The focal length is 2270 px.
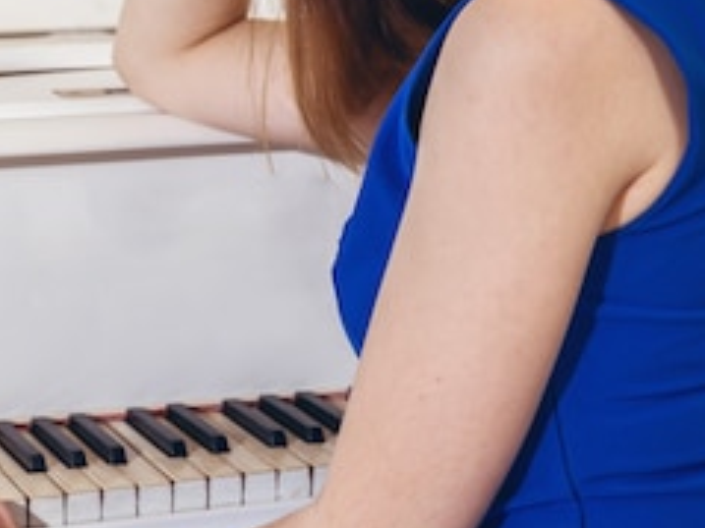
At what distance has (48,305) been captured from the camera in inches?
75.0

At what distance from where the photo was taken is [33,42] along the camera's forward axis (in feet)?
7.00

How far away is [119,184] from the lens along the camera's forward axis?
1.91 meters

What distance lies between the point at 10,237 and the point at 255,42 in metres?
0.26

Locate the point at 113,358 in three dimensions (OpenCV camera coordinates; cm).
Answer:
(-20, 8, 194)

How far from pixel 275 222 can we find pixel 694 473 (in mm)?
635

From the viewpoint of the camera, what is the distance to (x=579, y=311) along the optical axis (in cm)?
137

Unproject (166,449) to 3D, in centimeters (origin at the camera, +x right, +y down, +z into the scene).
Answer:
(-15, 15, 185)

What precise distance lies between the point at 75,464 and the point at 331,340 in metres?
0.31

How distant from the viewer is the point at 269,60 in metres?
1.87

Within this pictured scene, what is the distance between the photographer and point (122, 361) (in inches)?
76.4

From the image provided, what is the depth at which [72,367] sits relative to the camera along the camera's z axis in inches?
75.7

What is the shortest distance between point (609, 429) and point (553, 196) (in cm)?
20

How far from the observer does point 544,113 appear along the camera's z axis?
4.14 ft

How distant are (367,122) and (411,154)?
391 millimetres

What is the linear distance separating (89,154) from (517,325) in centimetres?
69

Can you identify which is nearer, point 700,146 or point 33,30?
point 700,146

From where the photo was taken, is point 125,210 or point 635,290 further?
point 125,210

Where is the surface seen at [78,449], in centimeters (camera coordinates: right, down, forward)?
(-22, 15, 182)

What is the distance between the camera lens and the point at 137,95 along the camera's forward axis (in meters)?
1.93

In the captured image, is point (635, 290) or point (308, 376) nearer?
point (635, 290)
